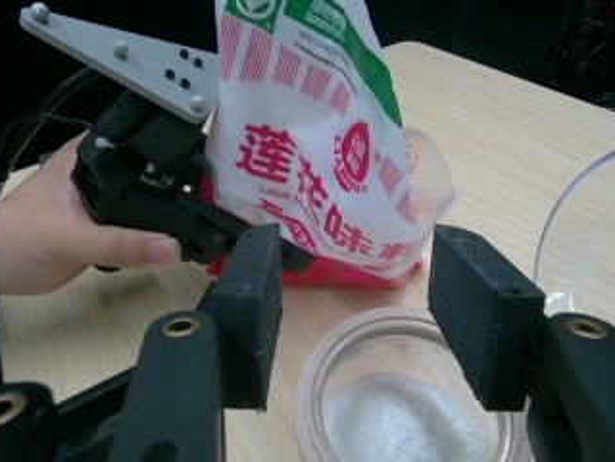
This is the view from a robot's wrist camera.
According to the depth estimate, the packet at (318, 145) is 18.0 centimetres from the camera.
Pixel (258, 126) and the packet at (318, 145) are 2.7 centimetres apart.
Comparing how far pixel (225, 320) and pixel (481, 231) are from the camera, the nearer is pixel (225, 320).
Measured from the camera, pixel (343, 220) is 19.3 centimetres away.
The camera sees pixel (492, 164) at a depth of 39.2 centimetres.
